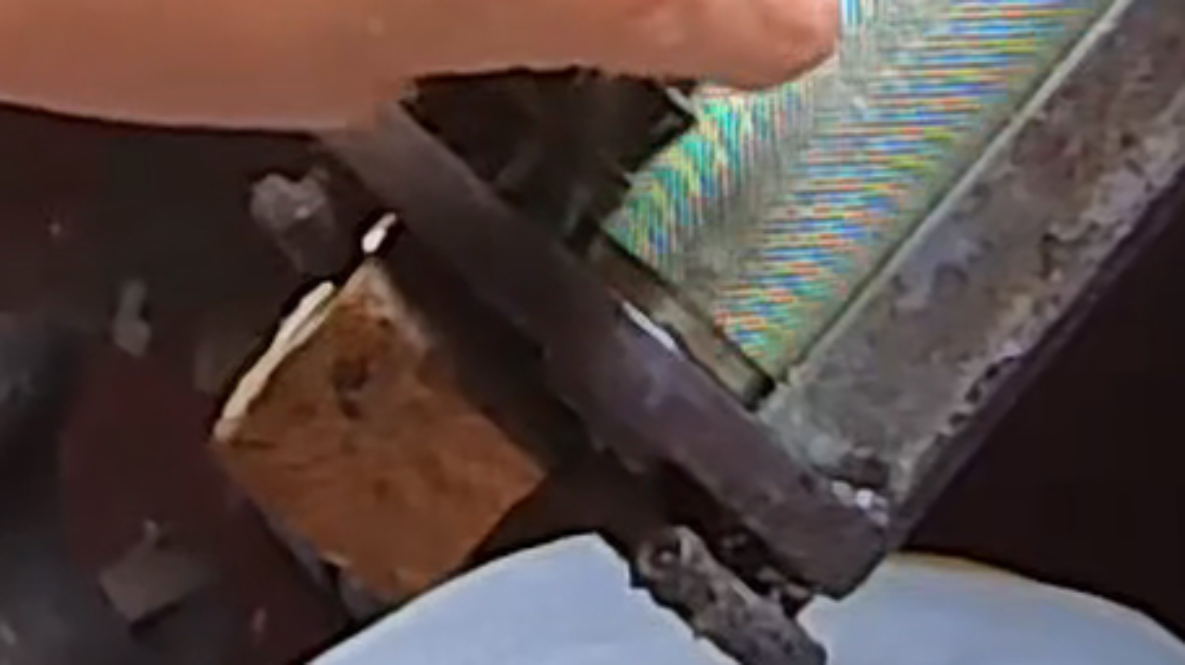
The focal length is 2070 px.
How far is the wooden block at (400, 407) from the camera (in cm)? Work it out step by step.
Edges: (282, 320), (462, 569)
Real span ≈ 4.7 cm
Apparent span = √((462 − 282)² + (569 − 320)²) = 307 px
Depth = focal length × real span ÷ apparent span = 2070 × 4.7 ÷ 307 = 31.7 cm
